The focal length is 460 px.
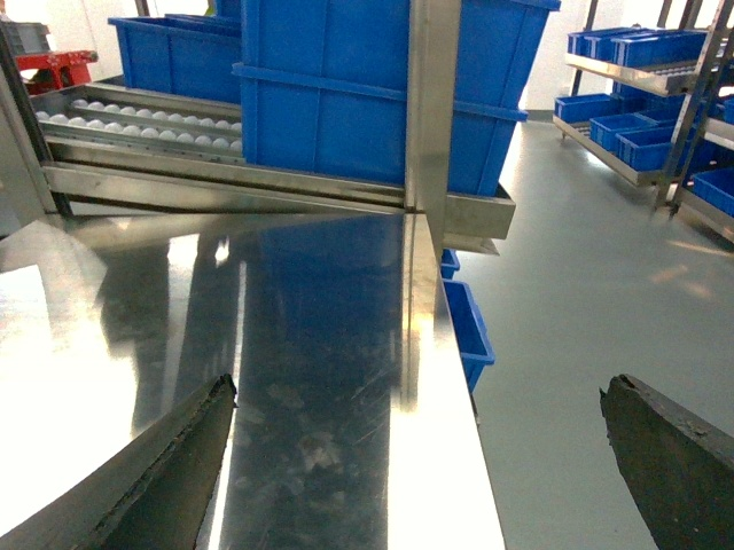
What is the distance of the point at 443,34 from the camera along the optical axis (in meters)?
0.612

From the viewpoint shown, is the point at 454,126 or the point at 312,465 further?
the point at 454,126

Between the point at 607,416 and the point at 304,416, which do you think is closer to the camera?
the point at 607,416

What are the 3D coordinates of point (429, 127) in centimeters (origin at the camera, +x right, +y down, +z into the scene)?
(8.0, -23.3, 67.5)

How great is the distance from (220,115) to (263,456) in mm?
1020

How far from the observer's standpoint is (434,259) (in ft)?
1.979

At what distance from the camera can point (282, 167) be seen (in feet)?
2.645

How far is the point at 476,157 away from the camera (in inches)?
30.87

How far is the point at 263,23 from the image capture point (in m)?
0.697

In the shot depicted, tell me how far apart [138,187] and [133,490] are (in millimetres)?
775

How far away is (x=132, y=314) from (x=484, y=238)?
608 millimetres

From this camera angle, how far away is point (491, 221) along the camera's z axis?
813mm

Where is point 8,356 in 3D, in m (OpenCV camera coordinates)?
(-0.348, 0.069, 0.430)

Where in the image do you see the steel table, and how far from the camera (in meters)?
(322, 345), 0.451 meters

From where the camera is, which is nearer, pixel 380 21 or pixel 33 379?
pixel 33 379

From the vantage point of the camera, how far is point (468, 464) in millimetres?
331

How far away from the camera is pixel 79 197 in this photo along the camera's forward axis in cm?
75.6

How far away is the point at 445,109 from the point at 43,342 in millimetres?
573
